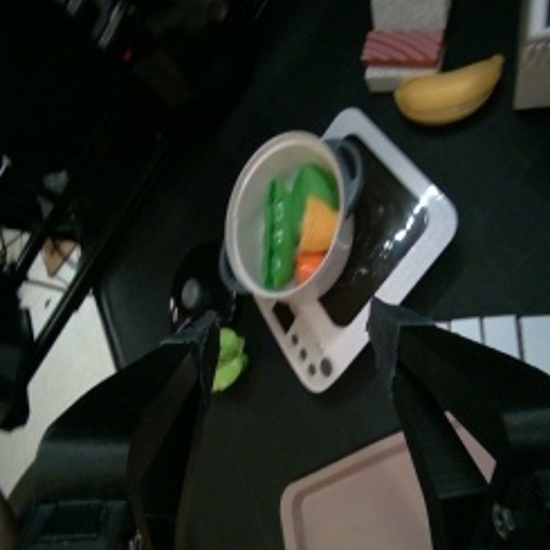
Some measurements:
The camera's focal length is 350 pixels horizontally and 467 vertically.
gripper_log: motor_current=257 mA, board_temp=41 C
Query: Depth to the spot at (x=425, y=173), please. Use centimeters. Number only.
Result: 33.5
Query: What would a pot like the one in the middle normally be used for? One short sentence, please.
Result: A pot is normally used for cooking food.
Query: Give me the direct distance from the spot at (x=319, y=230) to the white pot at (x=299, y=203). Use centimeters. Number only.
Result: 2.8
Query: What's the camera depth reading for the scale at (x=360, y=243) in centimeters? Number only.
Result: 32.9
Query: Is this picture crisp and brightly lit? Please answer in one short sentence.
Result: No, it is rather dim and a little blurry.
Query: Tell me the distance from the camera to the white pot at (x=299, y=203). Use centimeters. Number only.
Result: 31.9
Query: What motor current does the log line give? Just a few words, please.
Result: 257 mA
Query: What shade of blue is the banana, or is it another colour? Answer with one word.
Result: Yellow
